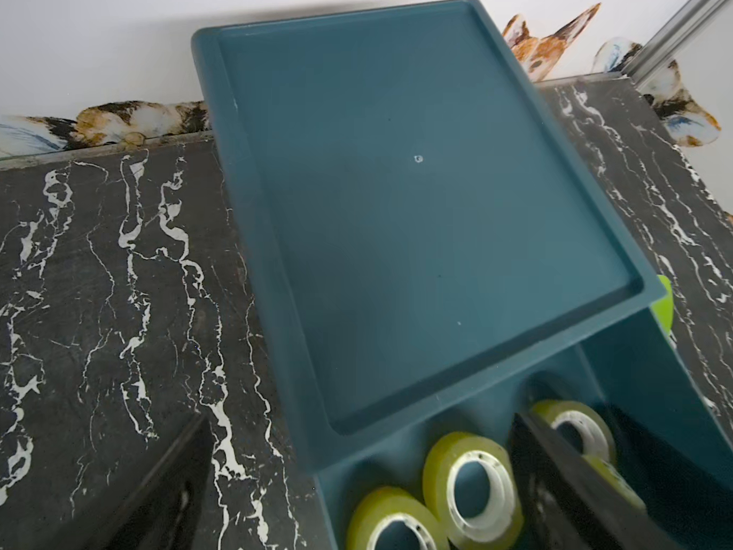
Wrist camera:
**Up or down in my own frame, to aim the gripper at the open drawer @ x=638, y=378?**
Down.

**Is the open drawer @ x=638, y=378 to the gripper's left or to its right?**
Right.

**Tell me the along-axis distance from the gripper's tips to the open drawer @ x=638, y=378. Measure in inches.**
3.2 in.

